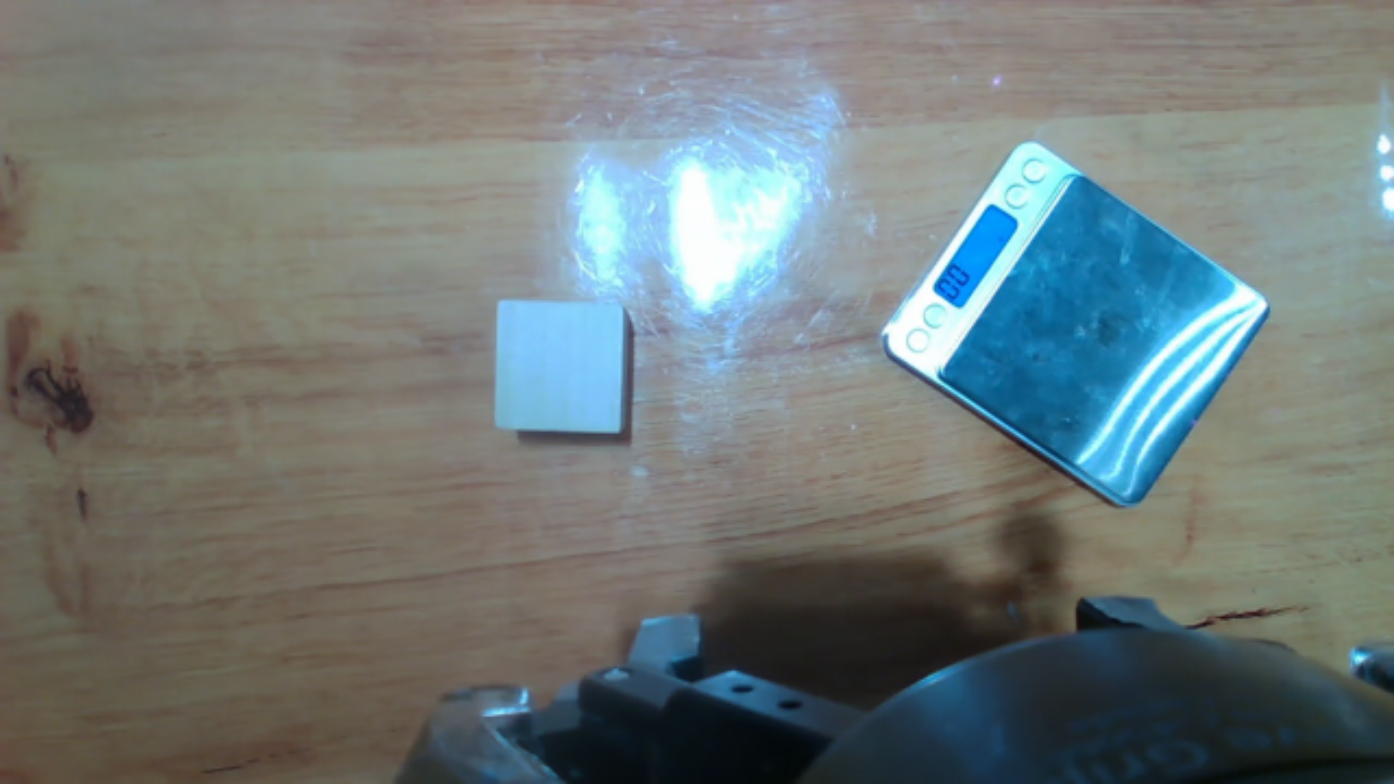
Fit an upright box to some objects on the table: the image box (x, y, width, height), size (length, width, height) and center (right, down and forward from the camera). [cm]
1. silver digital scale: [882, 144, 386, 361]; [12.5, 10.5, 1.6]; [15.8, -2.7, 41.4] cm

